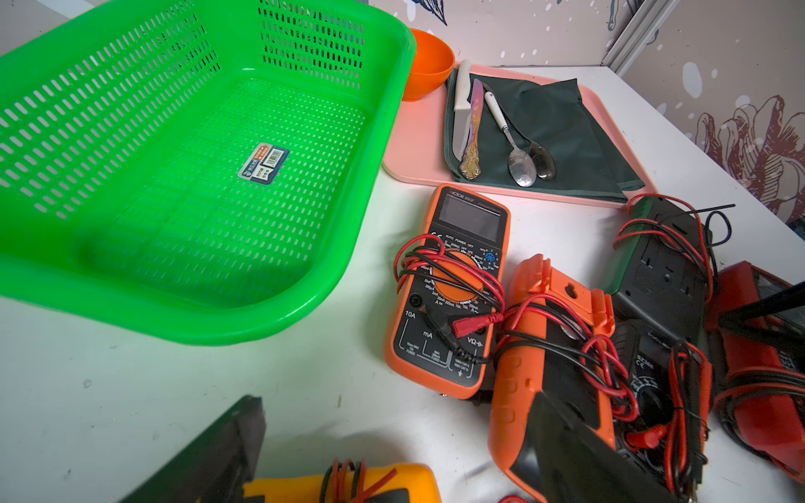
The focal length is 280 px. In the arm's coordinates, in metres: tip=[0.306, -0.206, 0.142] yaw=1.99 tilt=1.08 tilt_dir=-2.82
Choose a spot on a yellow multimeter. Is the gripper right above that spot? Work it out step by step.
Yellow multimeter: at (383, 481)
Spot straight below the gripper: (366, 429)
Gap right in the image: about 0.008 m
Gap up in the image: about -0.024 m
Image right, in the arm's axes = (cos(yaw), sin(yaw)) = (cos(1.99), sin(1.99)) = (-0.407, 0.913)
Image up, in the arm's axes = (-sin(yaw), cos(yaw)) = (-0.913, -0.407)
Move = gap right * image right + gap up * image up = 0.008 * (-0.407, 0.913) + (-0.024) * (-0.913, -0.407) = (0.019, 0.017) m
Goal = tip + move = (0.306, -0.206) + (0.019, 0.017) = (0.325, -0.189) m
Distance to move = sqrt(0.019^2 + 0.017^2) = 0.025 m
Lined up (within 0.02 m)? 0.025 >= 0.02, so no
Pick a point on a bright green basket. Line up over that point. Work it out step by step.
Bright green basket: at (217, 330)
Spot straight below the gripper: (366, 429)
Gap right in the image: about -0.079 m
Gap up in the image: about 0.032 m
Image right, in the arm's axes = (cos(yaw), sin(yaw)) = (cos(1.99), sin(1.99)) = (-0.407, 0.913)
Image up, in the arm's axes = (-sin(yaw), cos(yaw)) = (-0.913, -0.407)
Move = gap right * image right + gap up * image up = -0.079 * (-0.407, 0.913) + 0.032 * (-0.913, -0.407) = (0.003, -0.085) m
Goal = tip + move = (0.306, -0.206) + (0.003, -0.085) = (0.309, -0.291) m
Distance to move = sqrt(0.003^2 + (-0.085)^2) = 0.085 m
Lined up before moving (within 0.02 m)? 0.085 >= 0.02, so no
